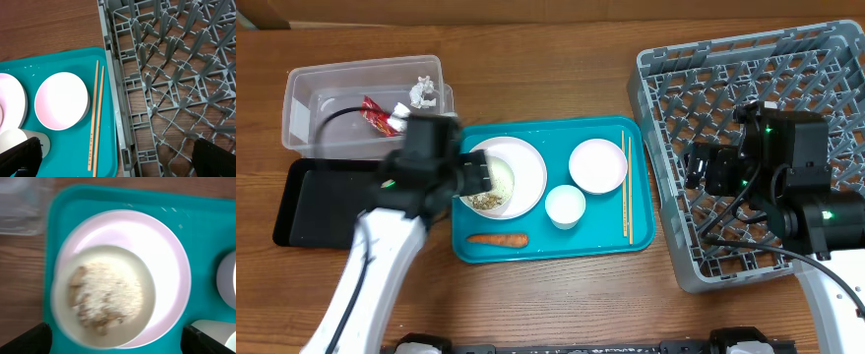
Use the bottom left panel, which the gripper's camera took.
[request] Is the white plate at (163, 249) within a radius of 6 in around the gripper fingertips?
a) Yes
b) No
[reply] b) No
